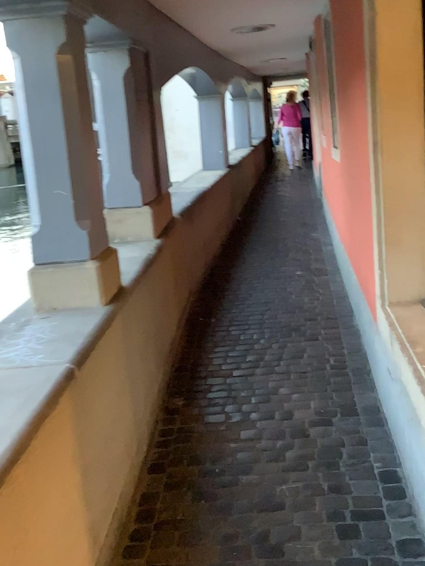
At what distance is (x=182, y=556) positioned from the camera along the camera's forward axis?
2.32 m

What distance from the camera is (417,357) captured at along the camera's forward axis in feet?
8.38

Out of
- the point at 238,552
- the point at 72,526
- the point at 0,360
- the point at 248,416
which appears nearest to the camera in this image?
the point at 72,526

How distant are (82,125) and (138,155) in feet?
4.64

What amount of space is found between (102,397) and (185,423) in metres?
0.94

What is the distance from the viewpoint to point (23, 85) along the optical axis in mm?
2570

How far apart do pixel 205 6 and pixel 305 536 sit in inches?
139

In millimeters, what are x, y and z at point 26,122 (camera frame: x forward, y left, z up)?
(2597, 690, 596)

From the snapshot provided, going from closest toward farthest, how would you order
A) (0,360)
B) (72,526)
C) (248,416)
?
1. (72,526)
2. (0,360)
3. (248,416)

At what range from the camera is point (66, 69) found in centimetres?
252

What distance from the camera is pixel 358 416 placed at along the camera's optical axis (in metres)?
3.12

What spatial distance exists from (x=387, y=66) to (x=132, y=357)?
5.21 feet

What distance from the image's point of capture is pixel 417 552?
86.5 inches

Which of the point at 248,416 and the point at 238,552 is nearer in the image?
the point at 238,552

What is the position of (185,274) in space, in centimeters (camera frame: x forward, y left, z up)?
(462, 18, 6)

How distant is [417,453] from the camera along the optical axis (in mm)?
2205

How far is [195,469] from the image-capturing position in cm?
283

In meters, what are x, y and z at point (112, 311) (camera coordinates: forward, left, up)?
(2.71, 0.38, -0.11)

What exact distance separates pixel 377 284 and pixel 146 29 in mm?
1924

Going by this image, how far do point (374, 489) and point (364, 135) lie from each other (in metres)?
1.46

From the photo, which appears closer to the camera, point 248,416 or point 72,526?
point 72,526

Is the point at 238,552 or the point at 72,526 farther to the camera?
the point at 238,552

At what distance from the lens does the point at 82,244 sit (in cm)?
269
